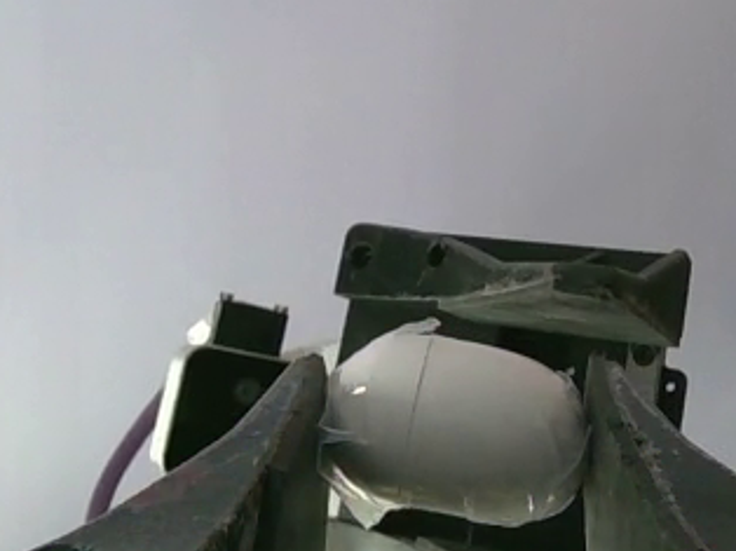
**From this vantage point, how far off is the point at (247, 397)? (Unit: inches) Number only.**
11.4

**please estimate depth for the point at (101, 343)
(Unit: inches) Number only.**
30.1

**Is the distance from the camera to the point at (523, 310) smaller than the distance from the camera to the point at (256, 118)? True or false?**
True

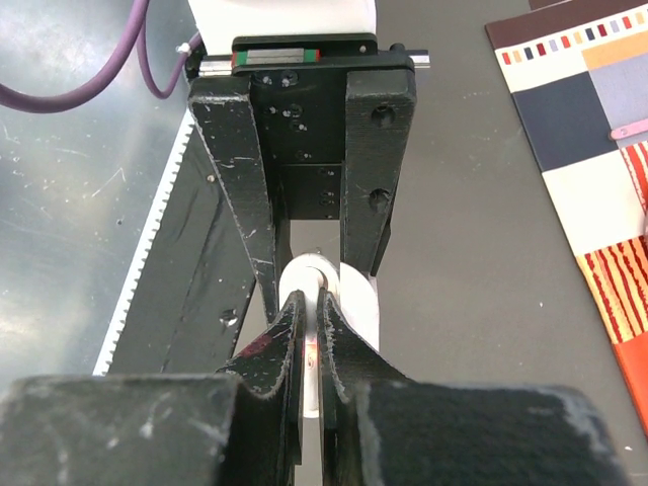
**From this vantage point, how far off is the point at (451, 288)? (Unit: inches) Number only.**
16.0

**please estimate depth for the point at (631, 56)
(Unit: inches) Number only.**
16.7

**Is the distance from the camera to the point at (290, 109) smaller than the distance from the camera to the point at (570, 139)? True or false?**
True

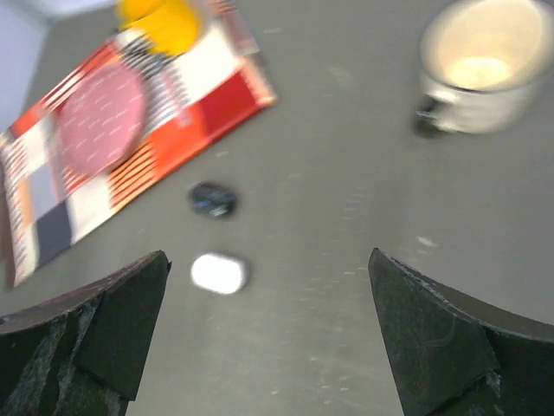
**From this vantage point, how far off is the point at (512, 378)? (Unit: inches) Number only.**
2.4

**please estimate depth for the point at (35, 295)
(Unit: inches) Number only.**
21.5

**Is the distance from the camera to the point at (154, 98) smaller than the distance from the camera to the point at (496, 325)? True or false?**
False

